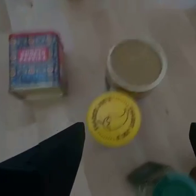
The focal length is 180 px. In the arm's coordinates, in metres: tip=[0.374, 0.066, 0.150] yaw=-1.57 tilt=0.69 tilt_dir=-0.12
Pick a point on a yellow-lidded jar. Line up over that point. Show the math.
Yellow-lidded jar: at (113, 118)
Spot straight below the gripper: (127, 136)
Error right in the picture ≈ -0.012 m
Error up in the picture ≈ 0.016 m
Picture right, in the arm's axes = (cos(yaw), sin(yaw)) = (cos(-1.57), sin(-1.57)) = (0.001, -1.000)
Picture up, in the arm's axes = (-sin(yaw), cos(yaw)) = (1.000, 0.001)
Move = error right × picture right + error up × picture up = -0.012 × (0.001, -1.000) + 0.016 × (1.000, 0.001) = (0.016, 0.012) m
Target = tip + move = (0.374, 0.066) + (0.016, 0.012) = (0.390, 0.078) m
Length of the move = √(0.016² + 0.012²) = 0.02000 m
Lined up already (within 0.02 m)? 0.02000 ≥ 0.02, so no
